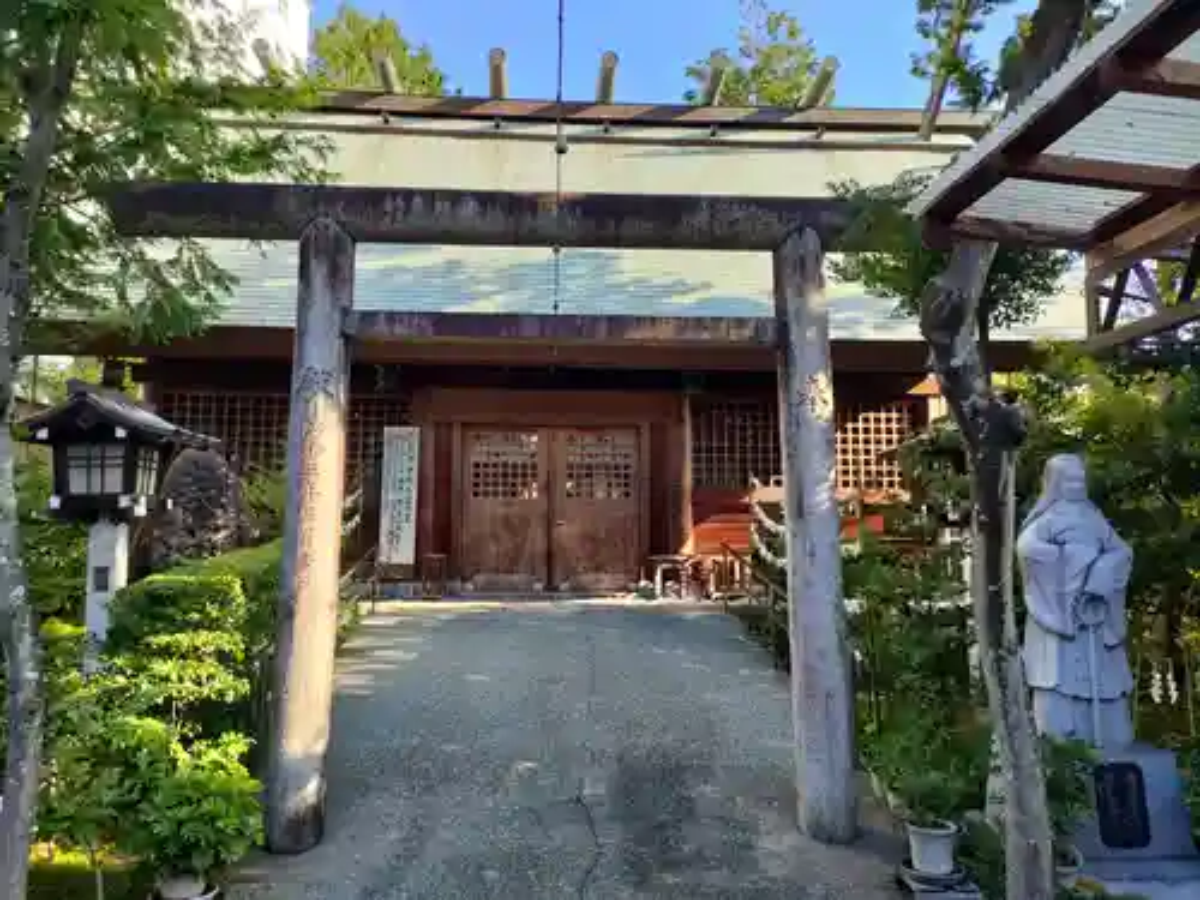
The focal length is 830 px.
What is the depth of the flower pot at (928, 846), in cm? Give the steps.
Edge pixels: (941, 822), (941, 877)
True size ≈ 25.2 cm
Apparent size = 877 − 822 = 55 px
Depth = focal length × true size ÷ apparent size = 830 × 25.2 ÷ 55 = 380.3 cm
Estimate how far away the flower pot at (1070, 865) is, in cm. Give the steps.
Edge pixels: (1068, 844), (1068, 887)
True size ≈ 18.8 cm
Apparent size = 887 − 844 = 43 px
Depth = focal length × true size ÷ apparent size = 830 × 18.8 ÷ 43 = 362.9 cm
